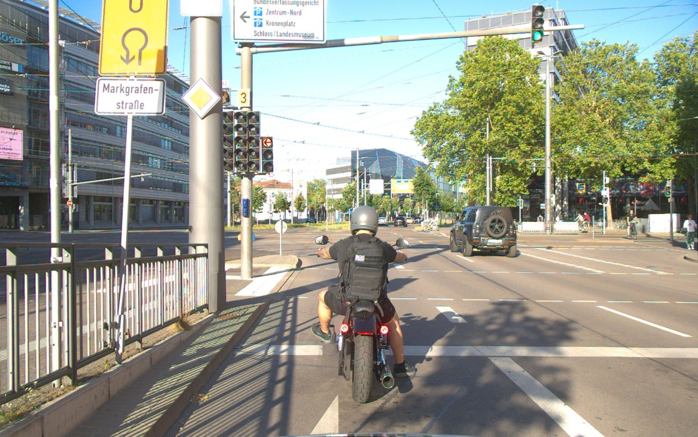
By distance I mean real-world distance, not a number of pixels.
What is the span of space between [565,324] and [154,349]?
19.1ft

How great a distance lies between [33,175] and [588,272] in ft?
225

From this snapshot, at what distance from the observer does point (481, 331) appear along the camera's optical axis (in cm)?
796

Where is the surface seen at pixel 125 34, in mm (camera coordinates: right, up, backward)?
(-2067, 1544, -5284)

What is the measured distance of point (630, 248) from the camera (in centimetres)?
2864

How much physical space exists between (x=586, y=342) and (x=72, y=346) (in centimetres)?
719

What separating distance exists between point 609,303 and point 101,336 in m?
9.04

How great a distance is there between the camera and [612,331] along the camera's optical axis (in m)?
8.19

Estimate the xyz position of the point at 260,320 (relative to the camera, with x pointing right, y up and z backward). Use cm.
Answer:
(-139, -147, -864)

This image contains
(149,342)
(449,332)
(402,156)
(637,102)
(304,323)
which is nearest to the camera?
(149,342)

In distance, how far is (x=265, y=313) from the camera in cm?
914

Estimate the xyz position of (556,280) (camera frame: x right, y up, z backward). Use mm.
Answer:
(5070, -1569, -14761)

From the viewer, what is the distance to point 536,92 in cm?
6138

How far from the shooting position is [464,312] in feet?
31.1

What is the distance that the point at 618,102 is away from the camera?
63504 millimetres

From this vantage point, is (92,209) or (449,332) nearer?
(449,332)

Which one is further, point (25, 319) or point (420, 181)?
point (420, 181)

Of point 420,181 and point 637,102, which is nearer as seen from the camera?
point 637,102

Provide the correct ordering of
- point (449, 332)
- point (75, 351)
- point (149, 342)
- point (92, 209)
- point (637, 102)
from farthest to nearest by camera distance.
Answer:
point (92, 209)
point (637, 102)
point (449, 332)
point (149, 342)
point (75, 351)

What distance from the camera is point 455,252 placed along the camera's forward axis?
81.6 ft

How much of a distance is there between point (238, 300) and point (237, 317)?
1945mm

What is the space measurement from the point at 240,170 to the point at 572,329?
8412mm

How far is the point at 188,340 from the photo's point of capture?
6592 mm
